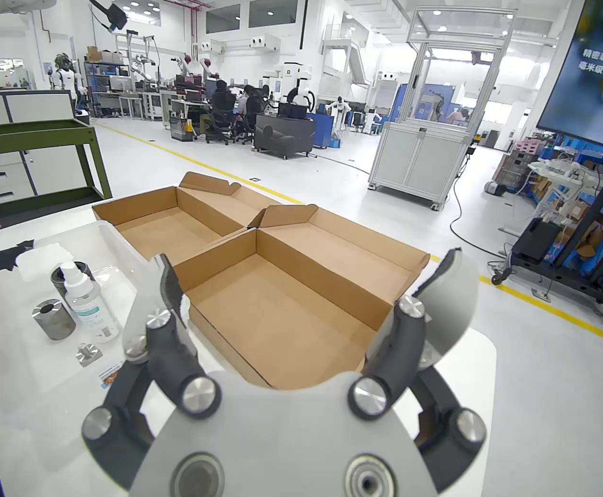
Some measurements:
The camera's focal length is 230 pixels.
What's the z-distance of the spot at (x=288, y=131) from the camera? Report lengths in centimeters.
324.8
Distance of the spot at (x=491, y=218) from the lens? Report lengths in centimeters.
255.1
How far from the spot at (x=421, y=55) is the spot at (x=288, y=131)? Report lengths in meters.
1.844
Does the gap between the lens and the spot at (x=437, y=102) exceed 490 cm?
no
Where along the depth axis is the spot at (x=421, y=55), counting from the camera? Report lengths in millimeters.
2013
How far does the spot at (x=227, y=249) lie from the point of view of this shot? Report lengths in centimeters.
46.0
